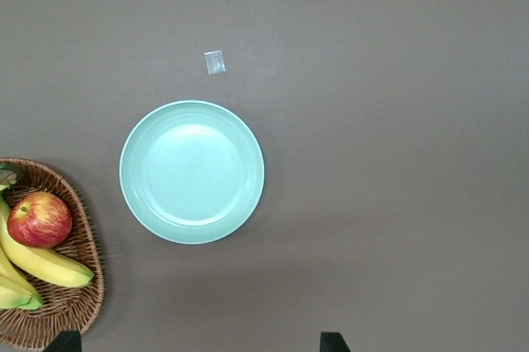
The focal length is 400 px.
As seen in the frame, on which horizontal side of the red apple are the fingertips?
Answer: right
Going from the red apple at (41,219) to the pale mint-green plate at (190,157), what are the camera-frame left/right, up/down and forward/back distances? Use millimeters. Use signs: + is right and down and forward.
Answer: [184, -83, 60]
